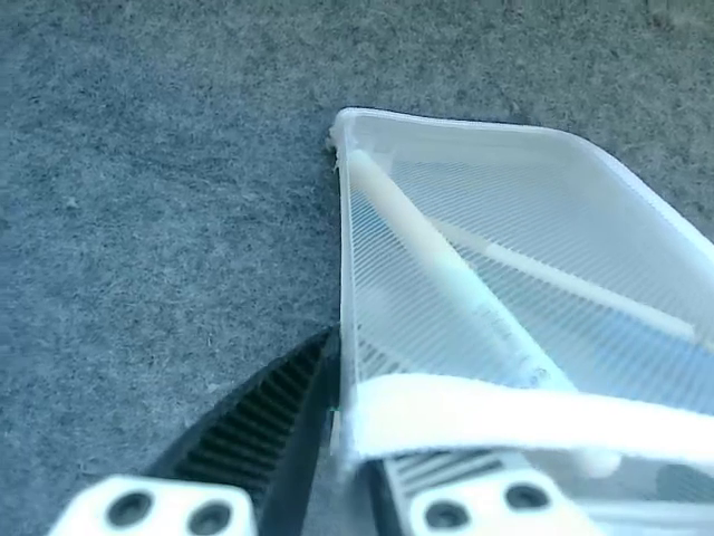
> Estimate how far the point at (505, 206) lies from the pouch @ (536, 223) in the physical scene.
1.6 cm
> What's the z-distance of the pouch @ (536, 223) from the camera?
23.9 cm
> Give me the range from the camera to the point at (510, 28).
28.1 cm
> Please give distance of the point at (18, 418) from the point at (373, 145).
21.7 cm
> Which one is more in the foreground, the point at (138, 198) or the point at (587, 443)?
The point at (587, 443)
